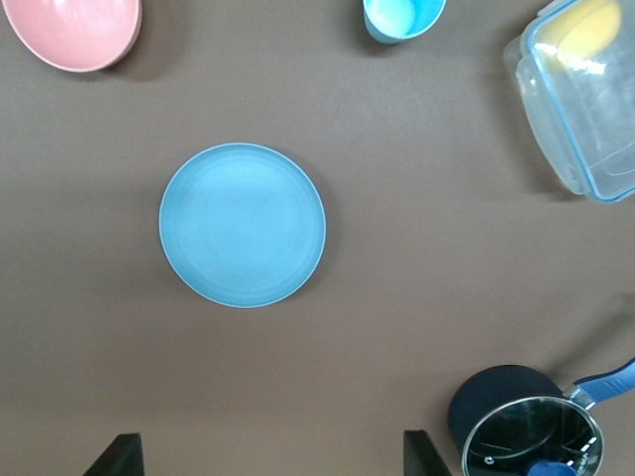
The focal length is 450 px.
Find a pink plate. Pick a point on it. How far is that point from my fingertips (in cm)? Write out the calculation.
Where the fingertips would meet: pixel (275, 437), depth ≈ 16.4 cm
Pink plate: pixel (76, 34), depth ≈ 47.8 cm
Ahead = object depth − fingertip depth = 47.8 − 16.4 = 31.4 cm
Right of the fingertips ≈ -23.7 cm
Down from the fingertips ≈ -32.3 cm
Total distance = √(ahead² + right² + down²) = √(31.4² + (-23.7)² + (-32.3)²) = 50.9 cm
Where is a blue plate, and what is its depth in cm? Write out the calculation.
Position in the image: (241, 212)
Edge pixels: (159, 225), (324, 225)
Size in pixels = 324 − 159 = 165 px
True size ≈ 19.9 cm
Distance = focal length × true size ÷ size in pixels = 450 × 19.9 ÷ 165 = 54.3 cm
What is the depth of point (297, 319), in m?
0.58
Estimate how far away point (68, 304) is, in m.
0.58
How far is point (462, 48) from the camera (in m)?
0.48
